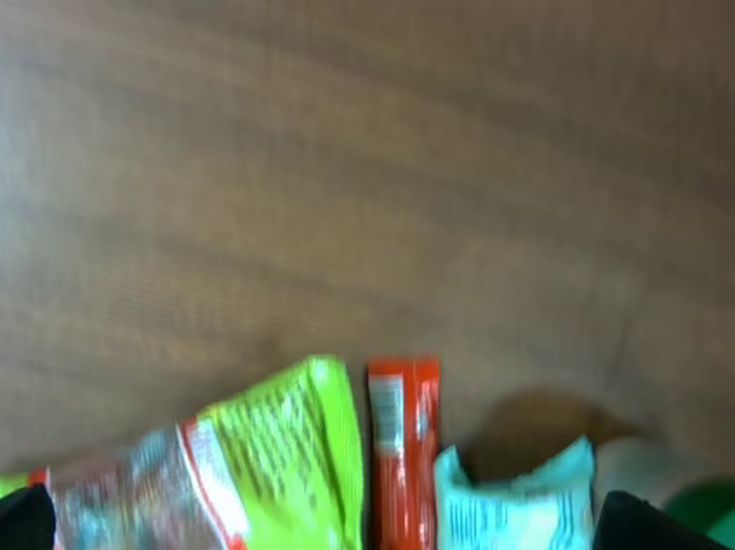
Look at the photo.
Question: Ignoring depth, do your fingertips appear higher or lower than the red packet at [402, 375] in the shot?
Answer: The fingertips are lower in the shot.

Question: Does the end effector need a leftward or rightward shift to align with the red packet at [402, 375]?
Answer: Right!

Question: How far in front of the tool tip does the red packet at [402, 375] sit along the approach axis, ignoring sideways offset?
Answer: Still 16.0 cm.

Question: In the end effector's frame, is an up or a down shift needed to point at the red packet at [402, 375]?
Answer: The gripper should go down.

